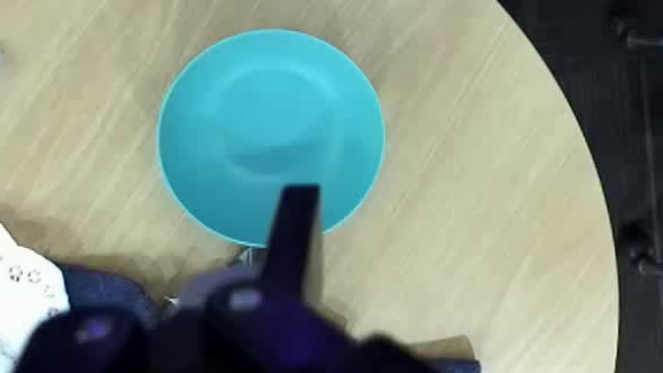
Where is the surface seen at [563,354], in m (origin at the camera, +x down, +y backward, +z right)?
(0.163, -0.820, 0.226)

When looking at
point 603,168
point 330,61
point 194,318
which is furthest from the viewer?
point 603,168

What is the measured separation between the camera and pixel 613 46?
156.6 cm

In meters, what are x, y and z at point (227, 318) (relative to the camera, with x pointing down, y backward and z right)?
(0.017, -0.114, -0.014)

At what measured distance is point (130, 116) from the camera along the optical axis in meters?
0.689

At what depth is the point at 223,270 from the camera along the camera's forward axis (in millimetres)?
733

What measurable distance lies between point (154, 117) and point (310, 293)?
58.2 centimetres

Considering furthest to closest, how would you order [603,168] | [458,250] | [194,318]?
[603,168]
[458,250]
[194,318]

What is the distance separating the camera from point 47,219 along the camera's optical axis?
701 millimetres

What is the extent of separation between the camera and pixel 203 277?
2.394ft

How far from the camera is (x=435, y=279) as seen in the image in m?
0.784

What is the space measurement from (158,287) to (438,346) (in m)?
0.264

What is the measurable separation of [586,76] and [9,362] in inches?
47.06

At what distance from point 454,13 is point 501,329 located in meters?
0.305

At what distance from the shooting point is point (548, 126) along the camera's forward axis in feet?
2.489

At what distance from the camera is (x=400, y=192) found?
75.8 centimetres

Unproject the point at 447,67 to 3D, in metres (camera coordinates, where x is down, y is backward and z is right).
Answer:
(-0.105, -0.732, 0.103)

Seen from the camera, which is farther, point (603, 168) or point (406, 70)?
point (603, 168)

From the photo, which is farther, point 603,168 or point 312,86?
point 603,168

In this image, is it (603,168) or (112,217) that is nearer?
(112,217)

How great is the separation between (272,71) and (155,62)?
0.094 metres

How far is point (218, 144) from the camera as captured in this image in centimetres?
71.0

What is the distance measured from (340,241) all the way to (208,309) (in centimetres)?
64.8
